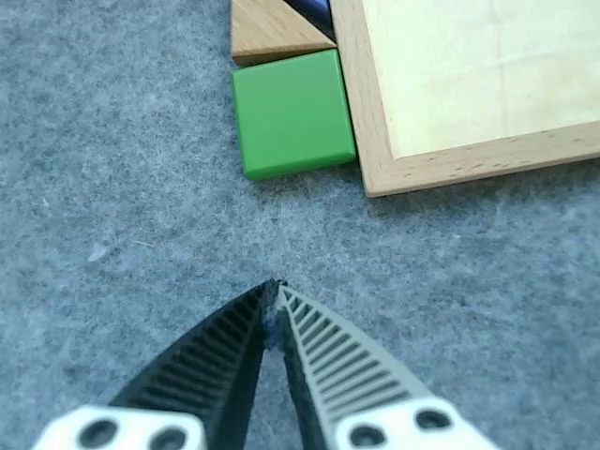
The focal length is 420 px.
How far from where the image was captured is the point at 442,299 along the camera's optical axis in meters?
0.126

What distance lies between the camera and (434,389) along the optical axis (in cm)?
12.4

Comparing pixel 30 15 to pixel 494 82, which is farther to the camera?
pixel 30 15

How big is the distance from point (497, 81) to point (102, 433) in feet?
0.438

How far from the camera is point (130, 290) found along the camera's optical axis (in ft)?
0.457

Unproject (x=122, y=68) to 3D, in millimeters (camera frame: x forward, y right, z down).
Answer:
(148, -62, -54)

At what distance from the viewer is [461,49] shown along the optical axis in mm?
130

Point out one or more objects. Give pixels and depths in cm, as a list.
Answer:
- green square [293,112]: 12.9 cm

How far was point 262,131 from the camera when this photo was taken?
0.425ft

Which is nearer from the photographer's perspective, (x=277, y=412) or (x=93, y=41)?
(x=277, y=412)

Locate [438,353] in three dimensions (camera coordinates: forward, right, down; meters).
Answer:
(0.125, 0.040, 0.038)

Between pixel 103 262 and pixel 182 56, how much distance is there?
74mm

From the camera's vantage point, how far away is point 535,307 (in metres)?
0.123

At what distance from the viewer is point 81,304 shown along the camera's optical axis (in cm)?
14.1

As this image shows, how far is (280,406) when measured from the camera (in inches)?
5.04

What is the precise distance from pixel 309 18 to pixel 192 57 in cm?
4.2

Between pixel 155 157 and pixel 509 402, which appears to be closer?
pixel 509 402

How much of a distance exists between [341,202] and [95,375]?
3.84 inches
